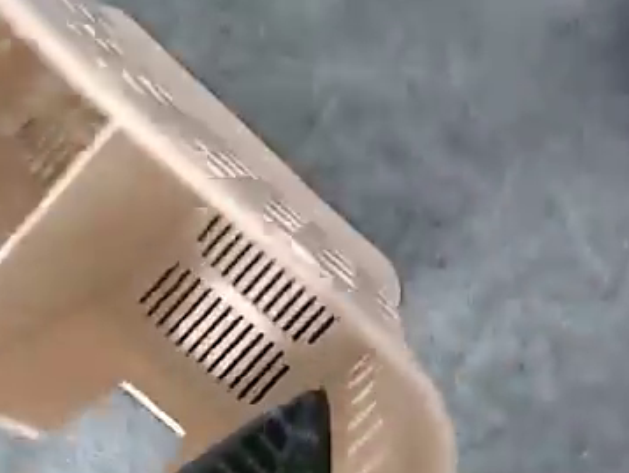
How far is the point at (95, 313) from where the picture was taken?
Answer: ~266 mm.
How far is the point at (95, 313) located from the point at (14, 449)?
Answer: ~59 mm.
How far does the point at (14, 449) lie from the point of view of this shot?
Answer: ~280 mm.
